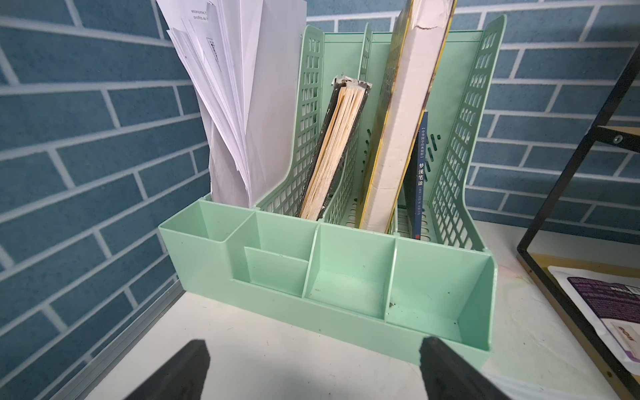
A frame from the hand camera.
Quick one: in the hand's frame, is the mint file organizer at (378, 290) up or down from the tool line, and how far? Down by 3.7 inches.
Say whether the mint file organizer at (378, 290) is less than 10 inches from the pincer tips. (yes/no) Yes.
